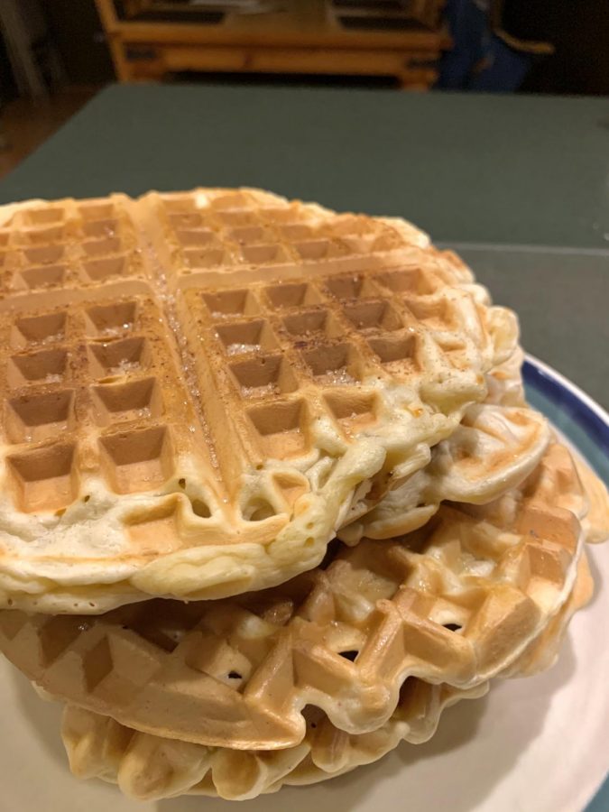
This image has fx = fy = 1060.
Q1. From where this photo was taken, how far away is the golden brown waffle at (290, 764)?
A1. 30.9 cm, roughly.

Q2. Need the closer of the point at (394, 264) and the point at (250, 694) to the camera.
A2. That's the point at (250, 694).

Q3. Tell me how far into the scene the point at (437, 318) sits, measured from the camera.
A3. About 37.5 cm.

